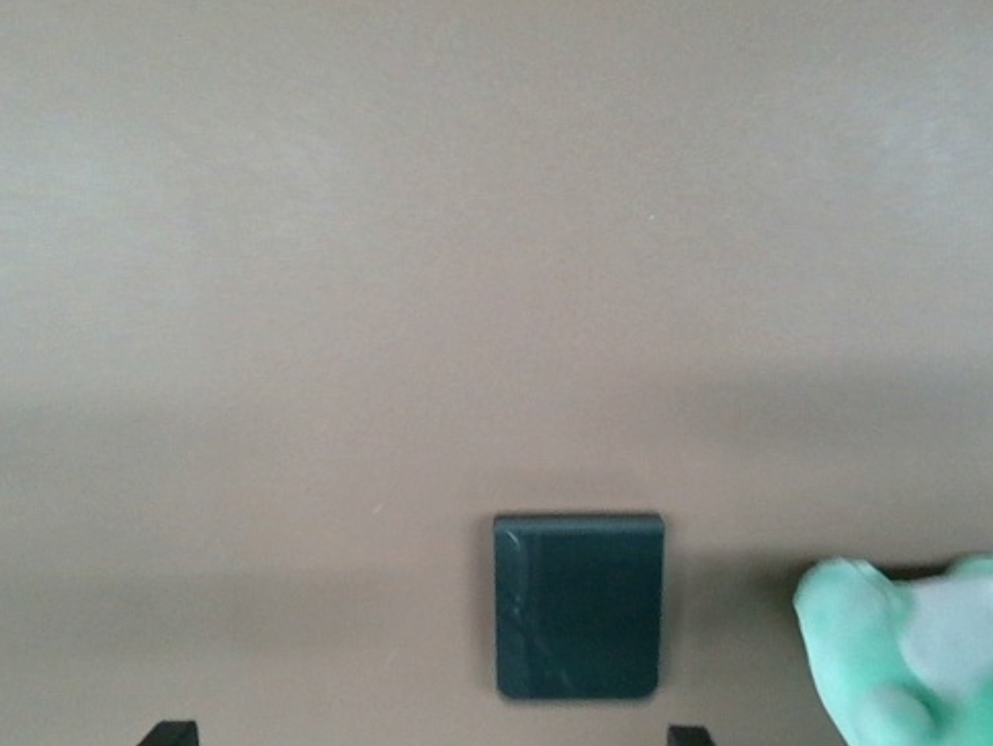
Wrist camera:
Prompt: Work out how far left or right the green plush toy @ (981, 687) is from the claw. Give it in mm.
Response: Right 156mm

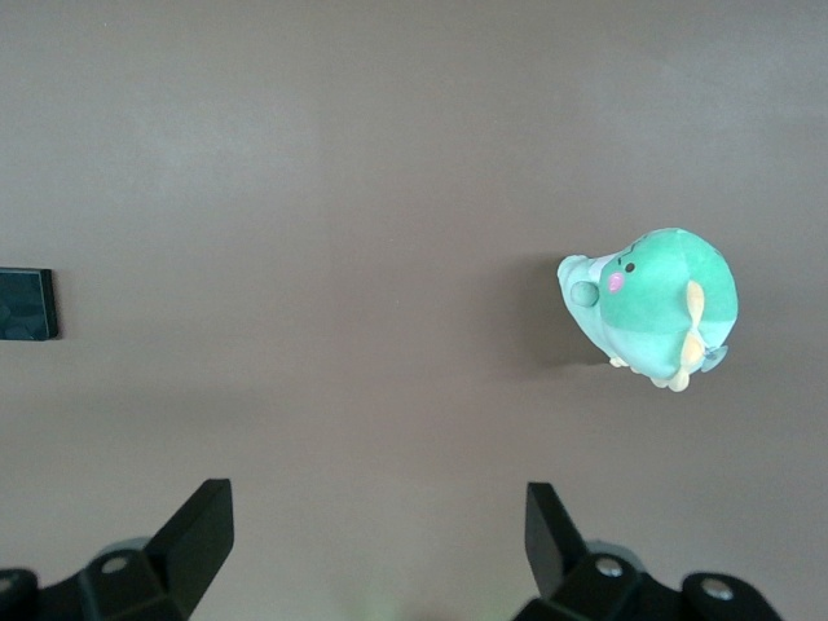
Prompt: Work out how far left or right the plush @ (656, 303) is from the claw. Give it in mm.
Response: Right 199mm

